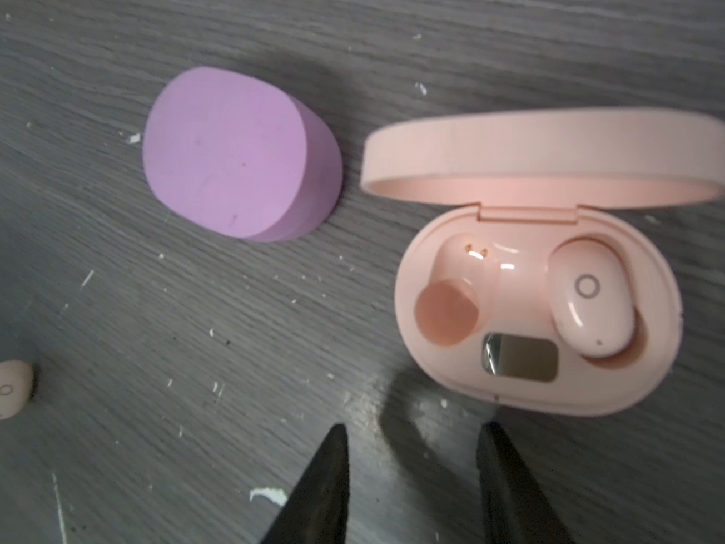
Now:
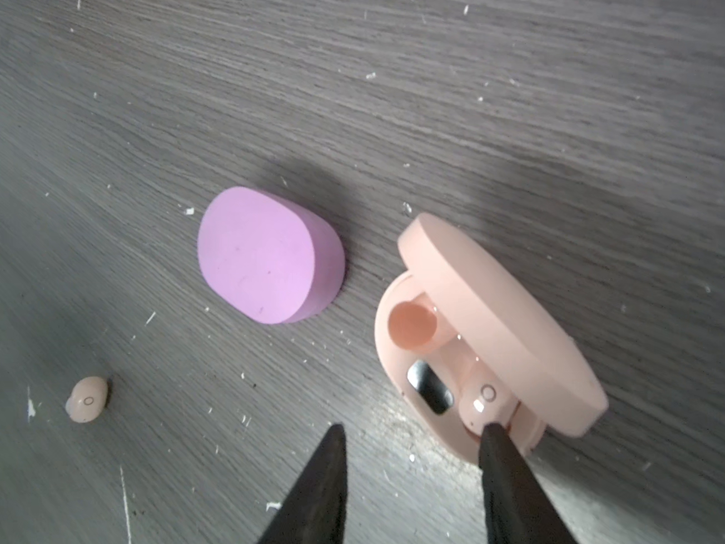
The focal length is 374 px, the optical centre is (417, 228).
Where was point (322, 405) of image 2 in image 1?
[319, 354]
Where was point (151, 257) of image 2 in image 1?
[85, 202]
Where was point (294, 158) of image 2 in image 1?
[269, 52]
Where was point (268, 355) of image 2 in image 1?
[244, 300]
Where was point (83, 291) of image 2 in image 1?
out of view
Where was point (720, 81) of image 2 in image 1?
out of view
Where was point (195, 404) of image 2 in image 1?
[149, 377]
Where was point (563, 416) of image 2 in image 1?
moved
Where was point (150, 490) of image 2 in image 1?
[94, 497]
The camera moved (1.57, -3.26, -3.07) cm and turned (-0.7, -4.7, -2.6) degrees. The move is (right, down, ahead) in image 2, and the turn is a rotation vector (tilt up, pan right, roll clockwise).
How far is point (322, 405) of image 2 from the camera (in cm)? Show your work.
Same point in image 1: (319, 354)
Lens distortion: small, but non-square pixels can throw off triangulation
Depth ≈ 14.9 cm
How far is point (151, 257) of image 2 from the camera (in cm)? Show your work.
Same point in image 1: (85, 202)
Lens distortion: small
Without the rotation = (85, 202) rotated by (0.7, 4.7, 2.6) degrees = (137, 186)
Disparity in y = 186 - 257 = -71 px
Pixels from centre = 186 - 228 = -42 px
Depth = (focal length × move down - pixels from centre × move ahead) / disparity = (374 × (-3.26) - (-42) × (-3.07)) / (-71) = (-1219.24 - 128.94) / (-71) = -1348.18 / (-71) = 19.0 cm
